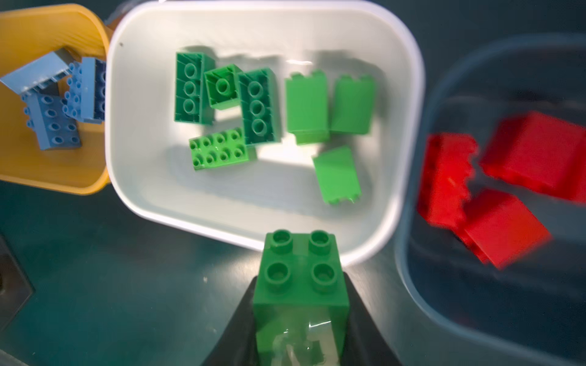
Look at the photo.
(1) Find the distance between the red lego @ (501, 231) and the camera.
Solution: roughly 14.5 centimeters
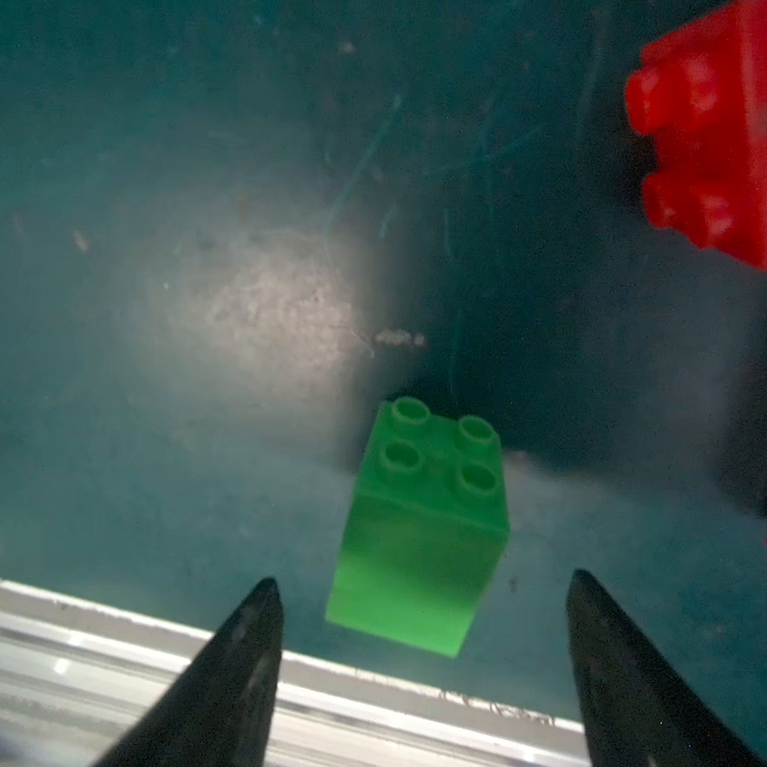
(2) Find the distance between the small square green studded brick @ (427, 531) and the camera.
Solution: roughly 8.5 centimeters
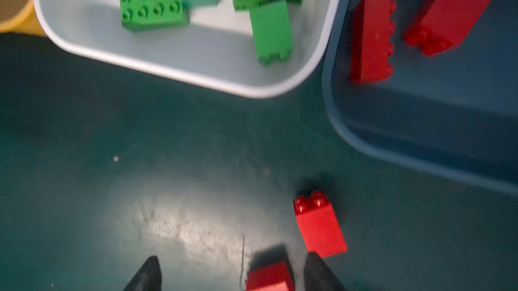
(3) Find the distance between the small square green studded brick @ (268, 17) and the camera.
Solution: roughly 21.1 centimeters
